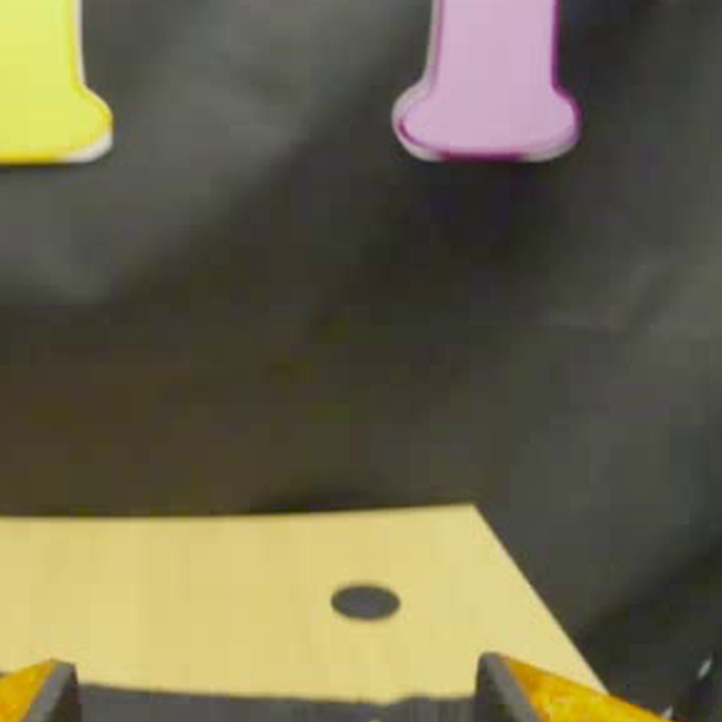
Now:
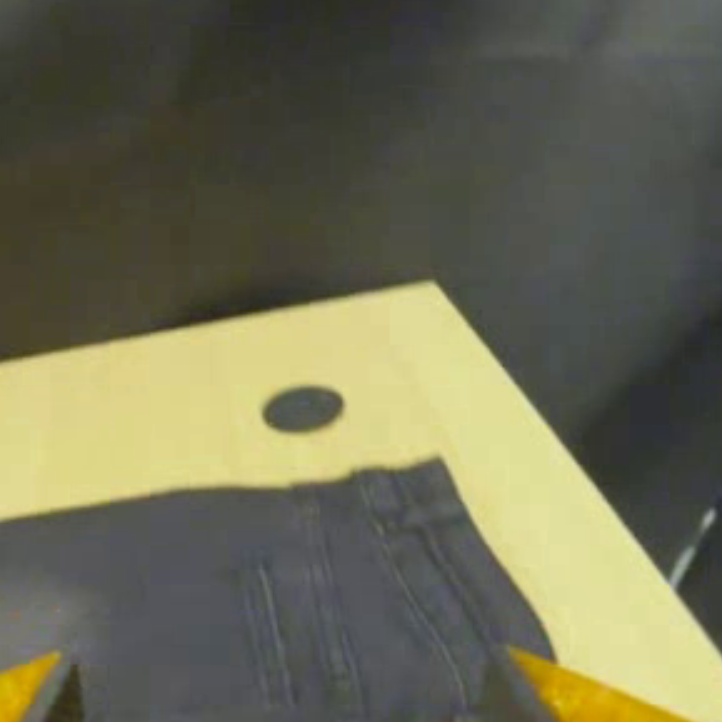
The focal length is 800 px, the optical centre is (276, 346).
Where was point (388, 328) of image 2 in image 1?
[439, 542]
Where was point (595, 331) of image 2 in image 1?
[603, 557]
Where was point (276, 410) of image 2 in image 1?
[342, 601]
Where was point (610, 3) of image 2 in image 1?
[667, 285]
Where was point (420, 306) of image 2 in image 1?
[464, 525]
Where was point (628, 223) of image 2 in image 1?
[642, 470]
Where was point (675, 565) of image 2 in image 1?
out of view
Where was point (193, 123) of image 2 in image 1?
[313, 350]
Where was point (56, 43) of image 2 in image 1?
[217, 262]
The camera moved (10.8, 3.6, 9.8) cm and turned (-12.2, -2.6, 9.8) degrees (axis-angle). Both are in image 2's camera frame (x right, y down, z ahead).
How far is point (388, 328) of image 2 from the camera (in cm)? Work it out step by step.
Same point in image 1: (439, 542)
Lens distortion: too large to triangulate
Estimated depth ≈ 59.0 cm
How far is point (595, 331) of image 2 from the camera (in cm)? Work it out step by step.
Same point in image 1: (603, 557)
Lens distortion: too large to triangulate
Estimated depth ≈ 66.2 cm
